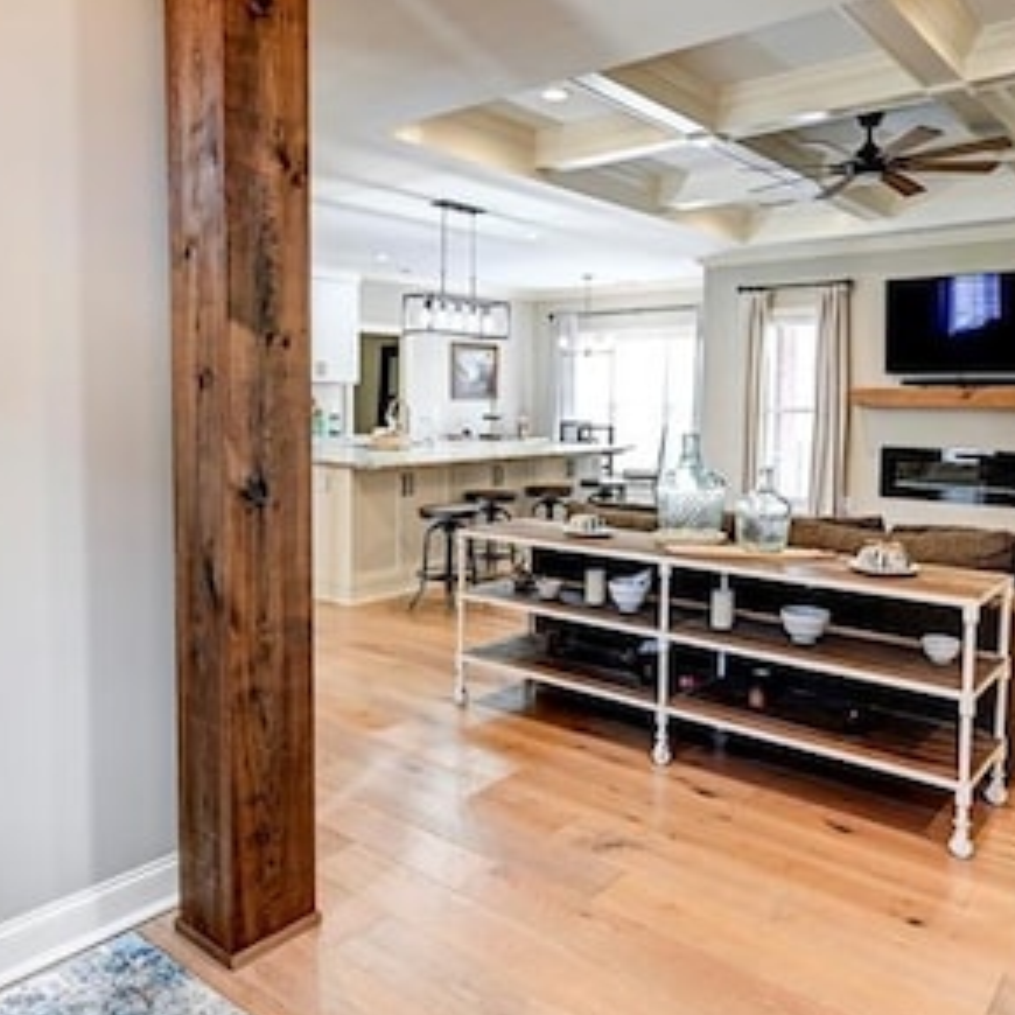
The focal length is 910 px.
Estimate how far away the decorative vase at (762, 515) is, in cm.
344.3
